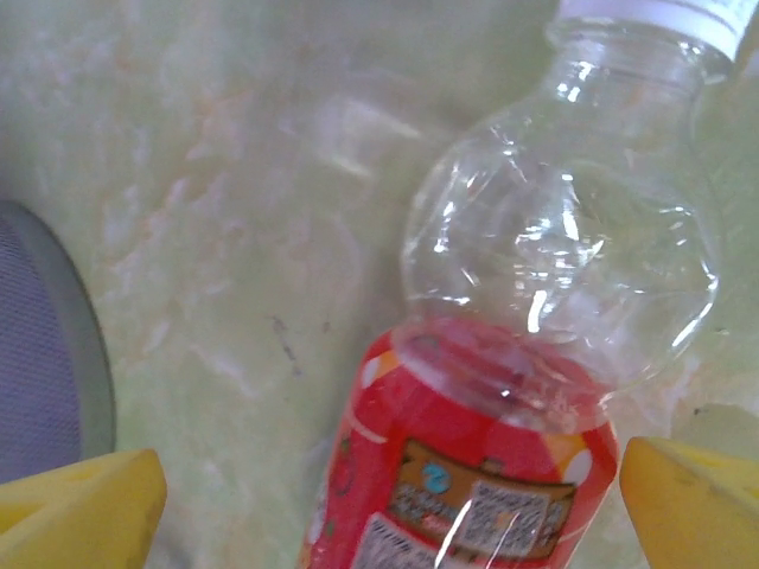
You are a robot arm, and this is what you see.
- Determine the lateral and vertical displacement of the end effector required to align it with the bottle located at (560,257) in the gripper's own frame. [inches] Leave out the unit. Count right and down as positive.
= (1.8, -1.1)
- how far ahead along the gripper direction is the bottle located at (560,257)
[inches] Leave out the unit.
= 1.7
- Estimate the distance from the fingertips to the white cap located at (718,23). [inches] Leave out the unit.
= 4.6
